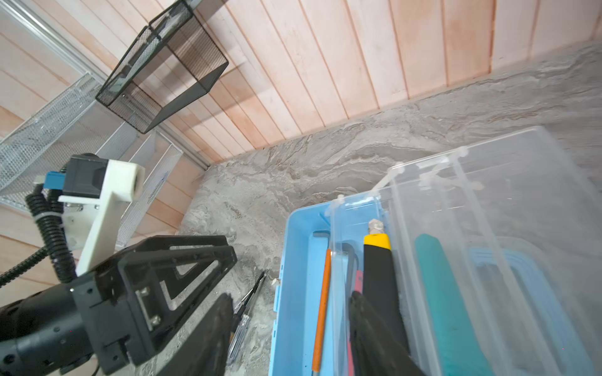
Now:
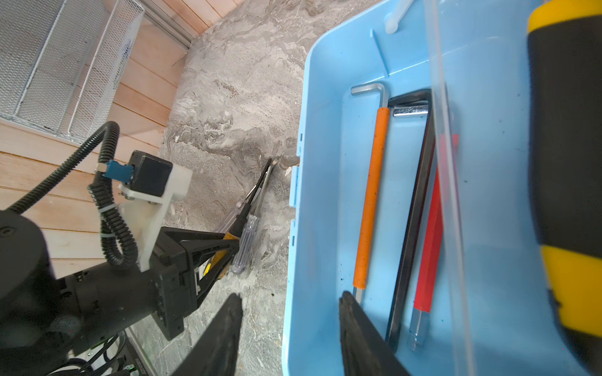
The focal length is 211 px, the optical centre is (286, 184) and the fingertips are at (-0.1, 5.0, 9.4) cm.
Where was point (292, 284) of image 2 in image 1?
[273, 364]
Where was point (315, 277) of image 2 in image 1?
[287, 361]
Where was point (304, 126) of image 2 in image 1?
[284, 257]
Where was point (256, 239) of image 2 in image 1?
[247, 335]
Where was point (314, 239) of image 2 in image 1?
[288, 334]
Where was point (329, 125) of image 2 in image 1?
[299, 256]
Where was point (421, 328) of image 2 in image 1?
out of view
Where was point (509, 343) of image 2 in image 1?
out of view
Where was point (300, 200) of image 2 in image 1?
[280, 306]
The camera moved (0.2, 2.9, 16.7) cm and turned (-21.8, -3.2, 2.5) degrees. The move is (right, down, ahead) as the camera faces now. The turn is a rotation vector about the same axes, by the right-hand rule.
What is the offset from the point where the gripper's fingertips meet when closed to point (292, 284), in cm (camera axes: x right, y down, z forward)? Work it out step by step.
Same point in image 1: (273, 364)
Lens distortion: small, but non-square pixels can throw off triangulation
Estimated depth ≈ 14.9 cm
Right of the camera ≈ 0.4 cm
Down from the camera ≈ 6.7 cm
Offset = (right, down, depth) - fingertips = (0.4, 6.7, 14.9) - (-0.1, 5.0, 9.4) = (0.5, 1.7, 5.5) cm
Between the fingers? no
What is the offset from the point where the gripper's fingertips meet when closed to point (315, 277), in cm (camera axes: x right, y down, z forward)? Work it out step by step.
Same point in image 1: (287, 361)
Lens distortion: small, but non-square pixels can throw off triangulation
Estimated depth ≈ 17.1 cm
Right of the camera ≈ 2.3 cm
Down from the camera ≈ 7.0 cm
Offset = (right, down, depth) - fingertips = (2.3, 7.0, 17.1) - (-0.1, 5.0, 9.4) = (2.4, 2.0, 7.7) cm
Between the fingers? no
